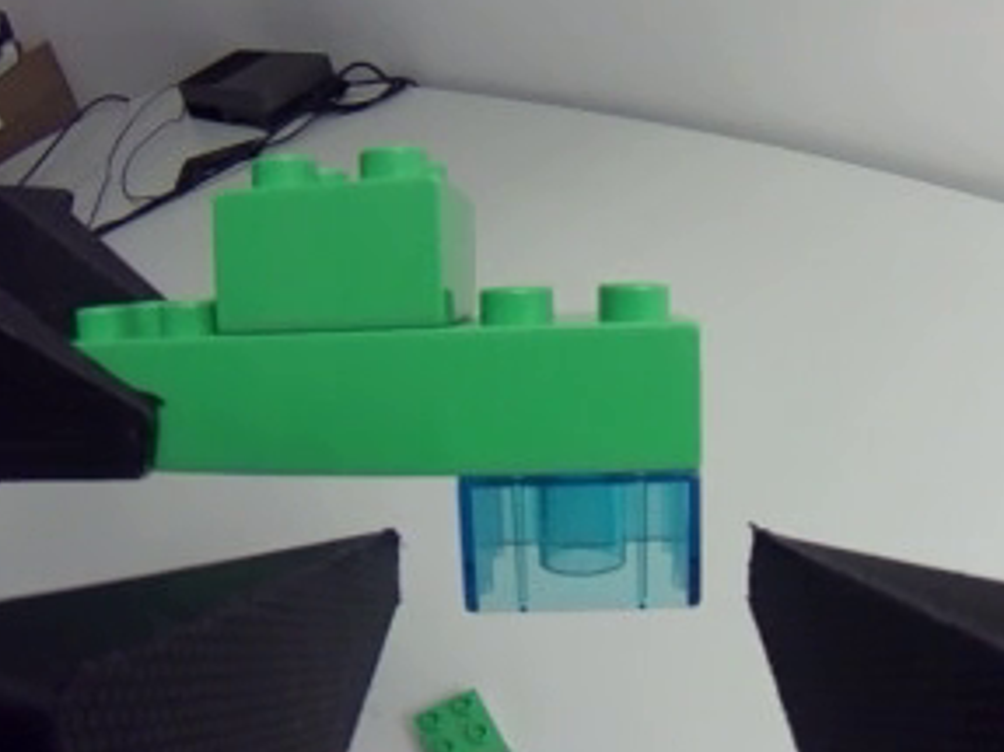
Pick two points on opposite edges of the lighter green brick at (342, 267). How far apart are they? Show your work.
True size ≈ 2.0 cm
Endpoints: (338, 170), (345, 331)
Size in the image = √((345 - 338)² + (331 - 170)²) = 161 px
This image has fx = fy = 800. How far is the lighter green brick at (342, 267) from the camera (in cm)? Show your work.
Distance = focal length · true size / size in the image = 800 · 2.0 / 161 = 9.9 cm
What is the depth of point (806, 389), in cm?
45.8
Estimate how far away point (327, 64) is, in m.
0.927
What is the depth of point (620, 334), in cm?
9.7
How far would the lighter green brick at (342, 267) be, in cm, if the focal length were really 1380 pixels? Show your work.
Distance = focal length · true size / size in the image = 1380 · 2.0 / 161 = 17.1 cm
